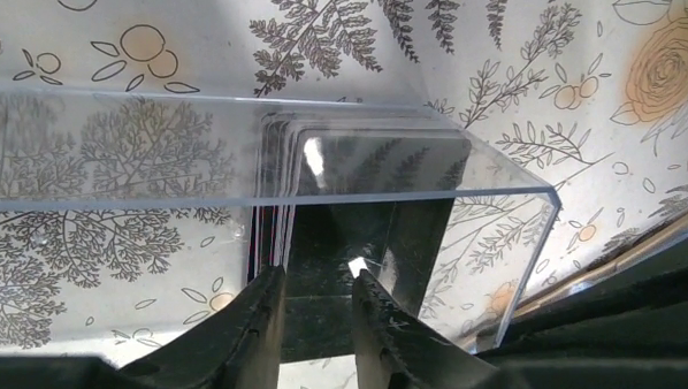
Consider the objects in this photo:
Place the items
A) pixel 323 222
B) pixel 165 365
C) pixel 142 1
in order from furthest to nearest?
pixel 323 222 > pixel 142 1 > pixel 165 365

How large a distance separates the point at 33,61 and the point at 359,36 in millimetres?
90

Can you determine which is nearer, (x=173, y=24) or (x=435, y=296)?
(x=173, y=24)

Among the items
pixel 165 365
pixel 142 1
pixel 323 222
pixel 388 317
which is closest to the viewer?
pixel 165 365

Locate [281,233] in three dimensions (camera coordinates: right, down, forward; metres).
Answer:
(-0.021, 0.013, 0.164)

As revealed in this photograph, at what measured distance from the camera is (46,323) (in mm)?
162

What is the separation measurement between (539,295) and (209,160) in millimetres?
178

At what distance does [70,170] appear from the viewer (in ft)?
0.46

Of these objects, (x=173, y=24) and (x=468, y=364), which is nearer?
(x=468, y=364)

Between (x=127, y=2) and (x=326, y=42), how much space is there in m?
0.06

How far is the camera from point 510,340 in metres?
0.14

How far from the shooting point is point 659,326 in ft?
0.33

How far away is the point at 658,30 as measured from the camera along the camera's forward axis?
190 millimetres

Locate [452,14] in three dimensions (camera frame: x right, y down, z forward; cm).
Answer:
(3.4, -5.6, 15.9)

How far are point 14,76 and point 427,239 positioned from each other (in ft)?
0.42

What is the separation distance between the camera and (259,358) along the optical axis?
0.09m

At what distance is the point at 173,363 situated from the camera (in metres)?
0.07

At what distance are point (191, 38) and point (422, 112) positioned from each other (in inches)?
3.05

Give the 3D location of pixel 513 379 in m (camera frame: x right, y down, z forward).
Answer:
(0.012, 0.013, 0.034)

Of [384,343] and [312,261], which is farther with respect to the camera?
[312,261]

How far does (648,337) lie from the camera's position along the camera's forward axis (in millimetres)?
100

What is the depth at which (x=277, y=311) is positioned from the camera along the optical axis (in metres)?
0.12
